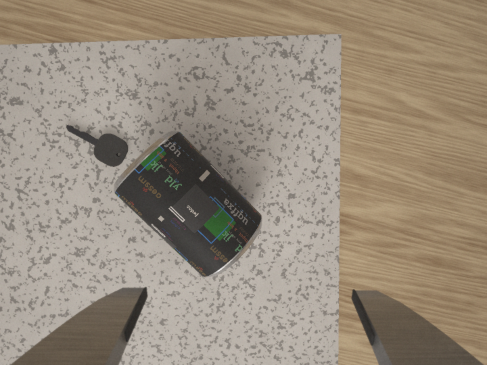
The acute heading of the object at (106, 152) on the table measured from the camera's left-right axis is 30 deg.
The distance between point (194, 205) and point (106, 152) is 12 centimeters.
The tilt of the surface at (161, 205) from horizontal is 12 deg.
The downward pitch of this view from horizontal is 80 deg.
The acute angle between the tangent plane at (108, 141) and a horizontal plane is 0 deg.
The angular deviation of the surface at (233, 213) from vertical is 46 deg.
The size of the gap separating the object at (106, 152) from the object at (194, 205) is 2 centimeters.
